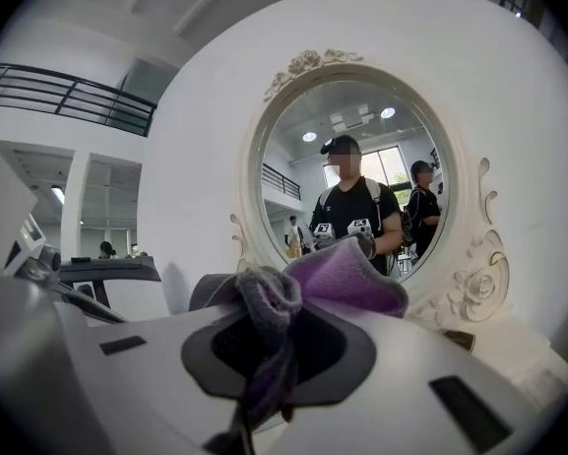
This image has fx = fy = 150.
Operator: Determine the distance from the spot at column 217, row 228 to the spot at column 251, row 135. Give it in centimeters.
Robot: Roughly 31.2 centimeters.
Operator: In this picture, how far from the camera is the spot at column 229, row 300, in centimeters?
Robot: The camera is 8.9 centimeters from the spot at column 229, row 300.
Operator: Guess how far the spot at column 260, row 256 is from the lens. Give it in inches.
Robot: About 13.9 inches.
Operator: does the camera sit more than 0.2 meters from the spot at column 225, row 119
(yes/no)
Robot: Yes.
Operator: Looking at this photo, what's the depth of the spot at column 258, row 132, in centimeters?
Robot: 38.8 centimeters.
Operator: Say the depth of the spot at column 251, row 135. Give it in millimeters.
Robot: Its depth is about 385 millimeters.
